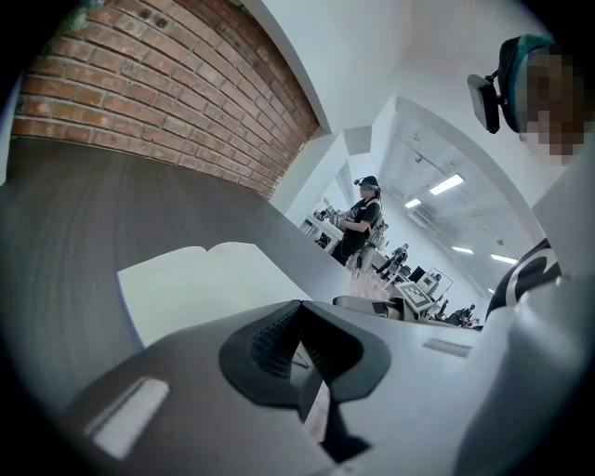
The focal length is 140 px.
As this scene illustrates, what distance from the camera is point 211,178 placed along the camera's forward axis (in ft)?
1.879

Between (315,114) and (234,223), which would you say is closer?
(234,223)

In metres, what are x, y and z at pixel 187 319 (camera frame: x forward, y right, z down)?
(0.126, -0.134, 0.099)

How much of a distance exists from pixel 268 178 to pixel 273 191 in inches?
5.92

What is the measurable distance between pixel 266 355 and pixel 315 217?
5.303 ft

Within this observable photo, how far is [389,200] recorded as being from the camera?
427.0 cm

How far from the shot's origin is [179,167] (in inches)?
17.12

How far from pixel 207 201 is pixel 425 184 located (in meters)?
4.709

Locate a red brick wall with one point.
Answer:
(157, 102)

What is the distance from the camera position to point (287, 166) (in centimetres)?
99.7

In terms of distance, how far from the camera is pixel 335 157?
1.044 metres

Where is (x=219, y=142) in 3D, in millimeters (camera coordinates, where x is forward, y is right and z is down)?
(522, -365, -429)

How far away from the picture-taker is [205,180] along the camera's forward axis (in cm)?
50.5

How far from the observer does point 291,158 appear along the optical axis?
96.0 cm

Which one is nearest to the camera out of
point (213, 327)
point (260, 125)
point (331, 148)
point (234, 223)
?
point (213, 327)

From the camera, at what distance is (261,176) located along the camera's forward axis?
2.847 ft

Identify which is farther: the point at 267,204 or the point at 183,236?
the point at 267,204

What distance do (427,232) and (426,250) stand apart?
24.06 inches
